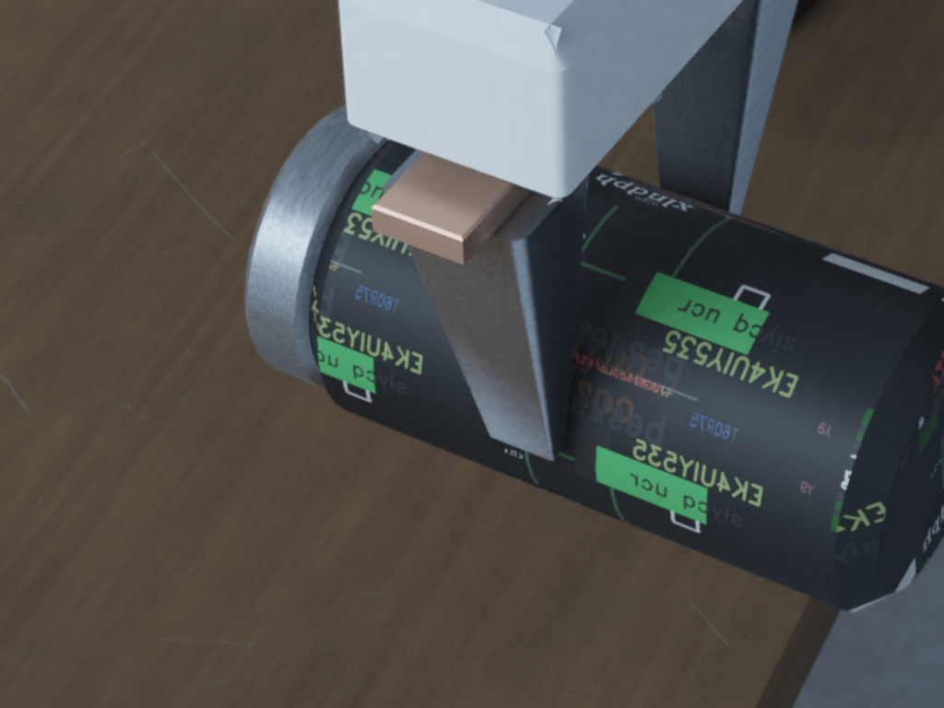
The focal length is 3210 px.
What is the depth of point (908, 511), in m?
0.584
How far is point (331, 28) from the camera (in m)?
1.001
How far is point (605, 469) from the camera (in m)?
0.592
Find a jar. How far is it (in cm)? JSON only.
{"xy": [676, 371], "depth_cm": 57.9}
